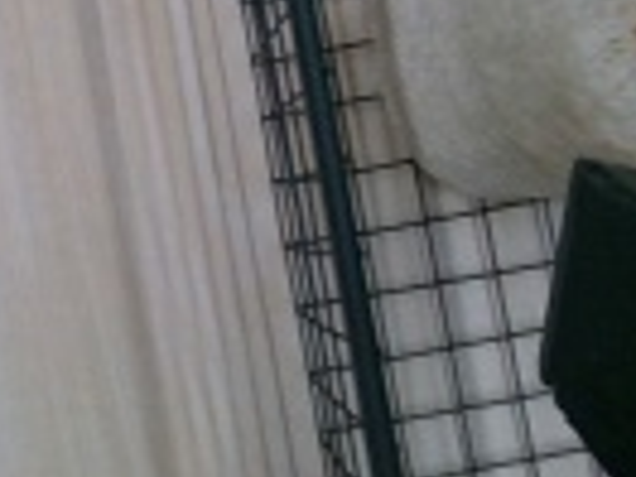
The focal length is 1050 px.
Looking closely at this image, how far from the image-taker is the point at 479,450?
23.7cm

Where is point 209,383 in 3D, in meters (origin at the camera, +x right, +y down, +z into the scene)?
(-0.024, 0.031, 0.227)

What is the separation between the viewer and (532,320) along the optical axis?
23.9 centimetres

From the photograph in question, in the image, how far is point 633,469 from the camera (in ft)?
0.319

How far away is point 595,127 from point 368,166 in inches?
3.07

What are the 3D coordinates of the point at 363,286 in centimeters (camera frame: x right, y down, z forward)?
(0.5, 0.6, 15.0)

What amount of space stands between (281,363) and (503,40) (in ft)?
0.302

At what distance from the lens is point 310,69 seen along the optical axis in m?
0.148

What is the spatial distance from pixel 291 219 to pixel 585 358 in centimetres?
13.2

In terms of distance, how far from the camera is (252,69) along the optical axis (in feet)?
0.749

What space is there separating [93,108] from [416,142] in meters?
0.067

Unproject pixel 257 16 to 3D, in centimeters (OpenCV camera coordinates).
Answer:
(-1.3, -4.8, 22.8)

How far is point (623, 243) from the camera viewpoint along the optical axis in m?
0.096

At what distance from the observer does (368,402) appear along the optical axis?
15.1 centimetres

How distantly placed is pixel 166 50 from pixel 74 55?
20mm

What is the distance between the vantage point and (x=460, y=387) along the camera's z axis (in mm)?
236

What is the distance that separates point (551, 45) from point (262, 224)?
0.291ft

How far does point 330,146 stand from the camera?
0.489ft
